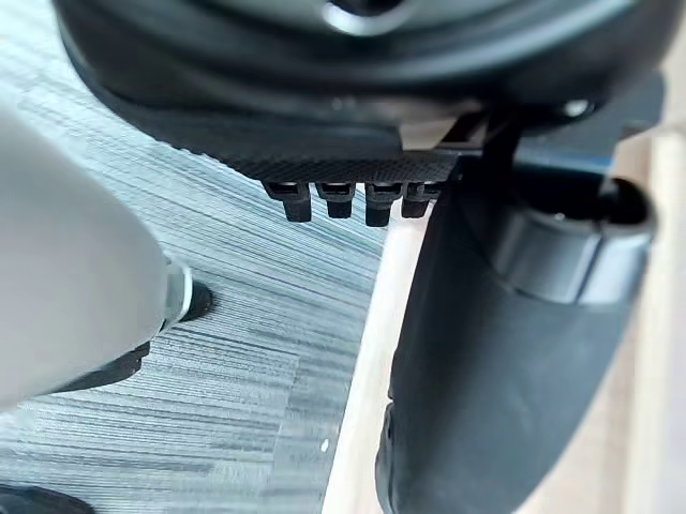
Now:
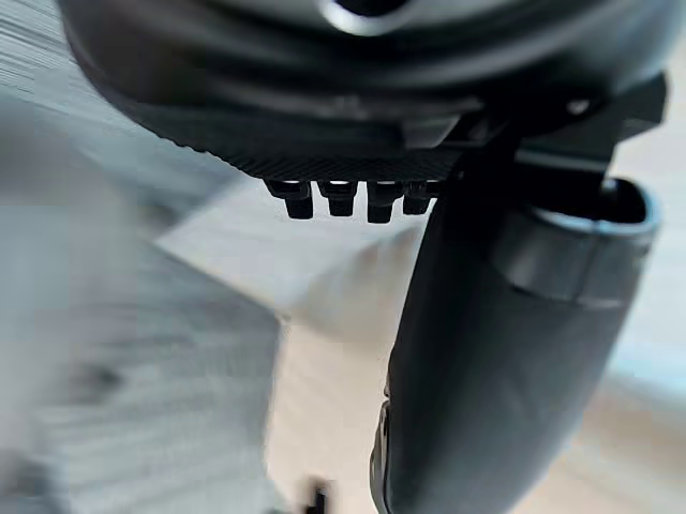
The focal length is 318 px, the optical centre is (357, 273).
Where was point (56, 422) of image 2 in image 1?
out of view
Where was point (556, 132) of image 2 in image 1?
on the gripper
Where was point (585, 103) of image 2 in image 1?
on the gripper
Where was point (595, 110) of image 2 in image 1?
on the gripper
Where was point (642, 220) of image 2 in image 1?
on the gripper
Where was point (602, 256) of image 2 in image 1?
on the gripper
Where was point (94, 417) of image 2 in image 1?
out of view
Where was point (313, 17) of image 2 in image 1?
on the gripper
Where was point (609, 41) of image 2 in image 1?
on the gripper
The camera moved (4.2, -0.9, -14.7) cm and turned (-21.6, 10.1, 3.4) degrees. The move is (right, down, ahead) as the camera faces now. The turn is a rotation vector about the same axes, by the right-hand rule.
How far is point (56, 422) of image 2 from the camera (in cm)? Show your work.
Same point in image 1: out of view, so can't triangulate
Depth ≈ 56.6 cm
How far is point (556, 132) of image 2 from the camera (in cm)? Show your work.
Same point in image 1: it moves with the camera, so can't triangulate
Depth ≈ 4.5 cm
